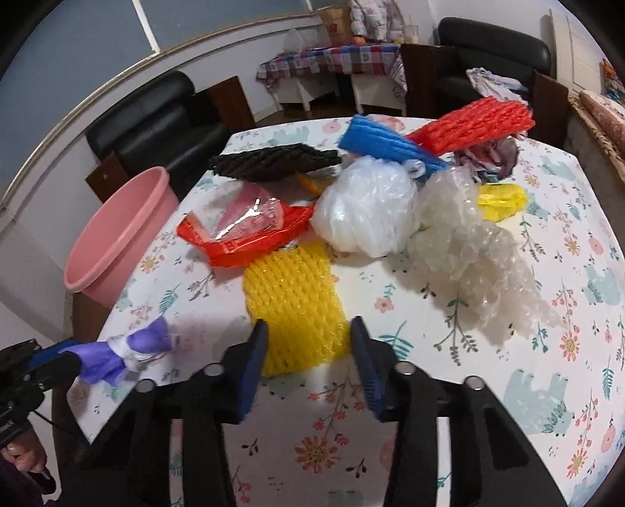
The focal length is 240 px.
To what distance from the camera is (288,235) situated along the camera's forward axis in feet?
0.55

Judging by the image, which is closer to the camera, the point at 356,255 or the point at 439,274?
the point at 439,274

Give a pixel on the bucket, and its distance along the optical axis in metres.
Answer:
(125, 211), 0.326 metres

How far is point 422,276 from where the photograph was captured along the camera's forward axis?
0.449 ft

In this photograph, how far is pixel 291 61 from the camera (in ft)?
4.40

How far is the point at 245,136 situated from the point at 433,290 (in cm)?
32.3

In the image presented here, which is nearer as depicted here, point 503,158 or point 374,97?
point 503,158

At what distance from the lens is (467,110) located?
0.12 m

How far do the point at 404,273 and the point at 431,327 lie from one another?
0.04 m

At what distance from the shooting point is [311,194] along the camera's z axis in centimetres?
20.4

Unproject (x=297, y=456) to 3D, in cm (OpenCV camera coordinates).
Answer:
(-0.7, 9.7, 9.2)

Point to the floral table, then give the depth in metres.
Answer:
(478,360), 0.097 metres

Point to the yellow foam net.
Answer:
(293, 289)

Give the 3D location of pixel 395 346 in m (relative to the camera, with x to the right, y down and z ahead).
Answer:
(0.045, 0.044, 0.117)

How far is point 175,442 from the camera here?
4.01 inches

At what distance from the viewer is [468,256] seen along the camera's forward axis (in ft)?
0.31

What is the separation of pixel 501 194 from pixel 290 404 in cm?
19.7

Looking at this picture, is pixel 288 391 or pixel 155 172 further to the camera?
pixel 155 172

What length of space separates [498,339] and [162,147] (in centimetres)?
158.2

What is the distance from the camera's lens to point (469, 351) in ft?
0.33
